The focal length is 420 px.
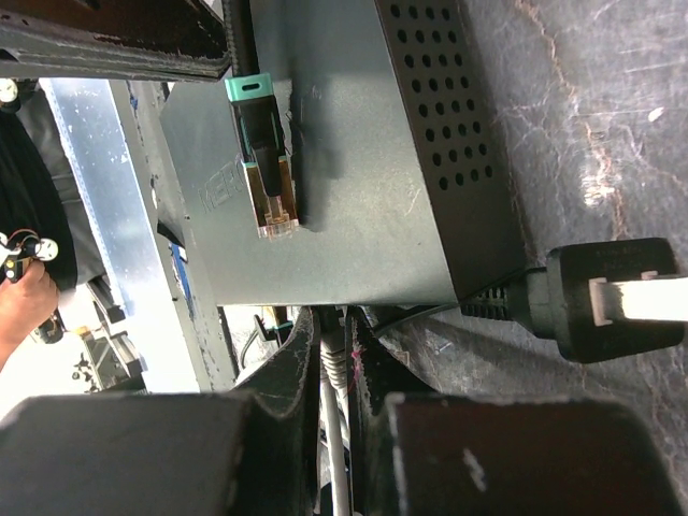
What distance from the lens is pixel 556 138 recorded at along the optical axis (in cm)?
8.8

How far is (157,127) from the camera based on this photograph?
11.27 inches

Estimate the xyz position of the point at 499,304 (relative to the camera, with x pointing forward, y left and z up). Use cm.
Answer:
(9.1, -3.4, -1.0)

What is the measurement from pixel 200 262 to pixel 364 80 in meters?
0.252

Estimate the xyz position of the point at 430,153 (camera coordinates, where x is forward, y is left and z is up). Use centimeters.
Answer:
(8.2, -1.7, 2.1)

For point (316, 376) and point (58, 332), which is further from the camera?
point (58, 332)

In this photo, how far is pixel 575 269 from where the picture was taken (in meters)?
0.070

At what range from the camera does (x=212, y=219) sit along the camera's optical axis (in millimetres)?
177

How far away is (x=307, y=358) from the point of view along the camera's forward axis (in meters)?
0.097

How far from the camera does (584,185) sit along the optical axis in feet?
0.285

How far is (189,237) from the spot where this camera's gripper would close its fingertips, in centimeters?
19.7

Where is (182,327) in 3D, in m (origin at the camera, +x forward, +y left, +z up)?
(0.398, 0.152, -0.065)

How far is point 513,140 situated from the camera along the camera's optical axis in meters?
0.096

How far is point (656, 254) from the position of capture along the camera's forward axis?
73mm

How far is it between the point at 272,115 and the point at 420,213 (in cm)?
4.8

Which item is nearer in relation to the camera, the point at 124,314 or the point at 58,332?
the point at 124,314

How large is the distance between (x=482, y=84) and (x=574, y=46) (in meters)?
0.021

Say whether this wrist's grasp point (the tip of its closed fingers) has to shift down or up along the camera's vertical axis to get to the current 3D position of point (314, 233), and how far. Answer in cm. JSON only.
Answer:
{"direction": "up", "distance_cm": 2.8}

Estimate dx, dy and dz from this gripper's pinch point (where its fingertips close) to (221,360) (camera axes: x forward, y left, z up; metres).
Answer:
(0.193, 0.096, -0.062)

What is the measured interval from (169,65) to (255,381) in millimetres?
88

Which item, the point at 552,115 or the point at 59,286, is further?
the point at 59,286

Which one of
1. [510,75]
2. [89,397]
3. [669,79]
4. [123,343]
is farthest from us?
[123,343]

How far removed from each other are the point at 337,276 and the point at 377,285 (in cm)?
1.6

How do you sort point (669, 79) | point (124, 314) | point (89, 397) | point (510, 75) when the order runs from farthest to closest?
point (124, 314) → point (510, 75) → point (669, 79) → point (89, 397)

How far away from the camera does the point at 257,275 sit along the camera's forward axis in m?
0.156

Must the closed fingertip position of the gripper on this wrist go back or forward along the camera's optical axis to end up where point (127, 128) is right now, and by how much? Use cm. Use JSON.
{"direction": "forward", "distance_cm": 18.8}

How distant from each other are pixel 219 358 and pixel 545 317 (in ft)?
1.016
